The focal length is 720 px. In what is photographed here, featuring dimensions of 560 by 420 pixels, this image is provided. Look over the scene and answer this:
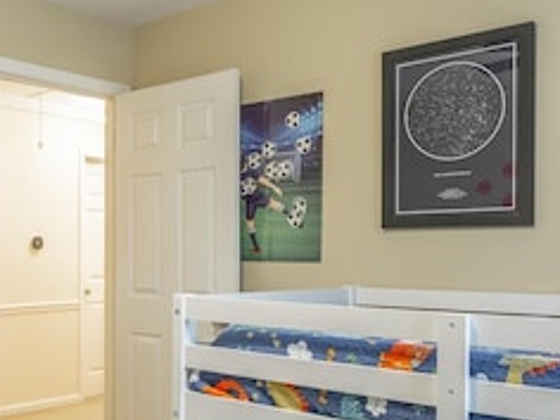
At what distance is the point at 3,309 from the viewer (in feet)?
16.4

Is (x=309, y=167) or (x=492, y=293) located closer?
(x=492, y=293)

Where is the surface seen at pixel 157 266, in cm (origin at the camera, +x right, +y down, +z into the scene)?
(-60, 28, 342)

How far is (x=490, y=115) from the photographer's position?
271 cm

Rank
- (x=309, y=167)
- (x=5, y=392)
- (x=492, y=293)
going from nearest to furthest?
1. (x=492, y=293)
2. (x=309, y=167)
3. (x=5, y=392)

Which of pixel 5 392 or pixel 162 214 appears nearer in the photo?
pixel 162 214

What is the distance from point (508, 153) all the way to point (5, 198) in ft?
12.2

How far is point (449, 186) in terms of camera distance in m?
2.78

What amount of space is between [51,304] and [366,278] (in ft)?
10.8

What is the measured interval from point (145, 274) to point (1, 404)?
90.2 inches

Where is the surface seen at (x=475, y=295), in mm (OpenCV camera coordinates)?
(640, 303, 2629)

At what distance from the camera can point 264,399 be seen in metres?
1.94

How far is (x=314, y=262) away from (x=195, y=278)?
568 millimetres

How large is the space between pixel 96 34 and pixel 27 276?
2.38 m

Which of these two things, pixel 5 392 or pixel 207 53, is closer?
pixel 207 53

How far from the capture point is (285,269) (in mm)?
3172

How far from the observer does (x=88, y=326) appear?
570cm

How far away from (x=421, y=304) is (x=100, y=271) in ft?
12.1

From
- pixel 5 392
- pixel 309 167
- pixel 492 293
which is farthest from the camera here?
pixel 5 392

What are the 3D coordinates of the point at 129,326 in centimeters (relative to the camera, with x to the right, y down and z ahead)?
(-76, 58, 348)

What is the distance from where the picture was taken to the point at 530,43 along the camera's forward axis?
2.65m

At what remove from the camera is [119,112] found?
3.62 meters

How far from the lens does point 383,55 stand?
9.70 feet
